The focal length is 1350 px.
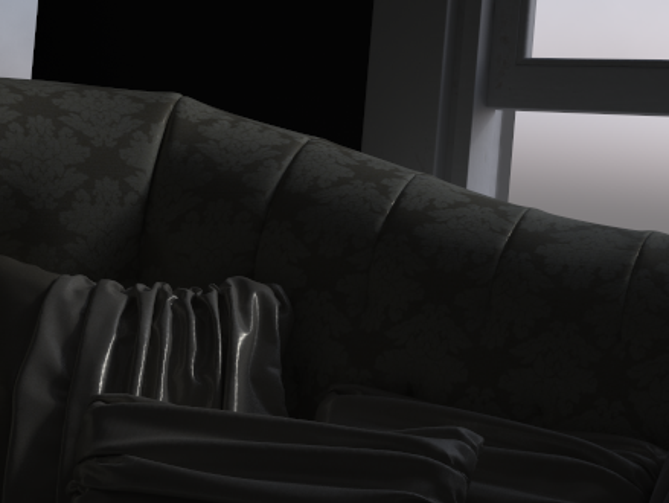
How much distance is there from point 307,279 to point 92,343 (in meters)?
0.37

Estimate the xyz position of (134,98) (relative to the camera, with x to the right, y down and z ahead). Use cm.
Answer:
(-35, -27, 237)

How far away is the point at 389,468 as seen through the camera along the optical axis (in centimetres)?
168

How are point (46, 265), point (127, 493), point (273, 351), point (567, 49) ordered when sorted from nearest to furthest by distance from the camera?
point (127, 493), point (273, 351), point (46, 265), point (567, 49)

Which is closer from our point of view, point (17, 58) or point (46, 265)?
point (46, 265)

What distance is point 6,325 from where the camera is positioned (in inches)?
78.8

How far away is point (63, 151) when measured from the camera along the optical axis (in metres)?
2.23

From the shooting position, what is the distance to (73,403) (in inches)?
74.9

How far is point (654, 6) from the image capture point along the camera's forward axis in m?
2.56

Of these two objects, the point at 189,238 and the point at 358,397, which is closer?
the point at 358,397

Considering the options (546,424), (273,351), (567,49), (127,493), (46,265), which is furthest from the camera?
(567,49)

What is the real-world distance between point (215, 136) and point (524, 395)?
0.74 meters

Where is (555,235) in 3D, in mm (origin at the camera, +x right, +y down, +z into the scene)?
(342, -25, 2081)

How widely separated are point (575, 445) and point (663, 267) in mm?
332

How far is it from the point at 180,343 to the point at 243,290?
5.7 inches

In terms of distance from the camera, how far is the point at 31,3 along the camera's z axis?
4.03 meters

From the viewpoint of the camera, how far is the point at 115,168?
7.39 feet

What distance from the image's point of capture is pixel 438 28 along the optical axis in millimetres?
2699

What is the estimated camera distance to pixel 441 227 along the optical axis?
213 centimetres

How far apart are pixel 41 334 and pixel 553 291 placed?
0.75 metres

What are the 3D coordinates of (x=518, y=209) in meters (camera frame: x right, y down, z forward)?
(0.30, -0.07, 2.18)

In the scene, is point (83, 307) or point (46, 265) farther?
point (46, 265)

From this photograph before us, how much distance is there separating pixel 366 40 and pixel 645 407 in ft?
4.43
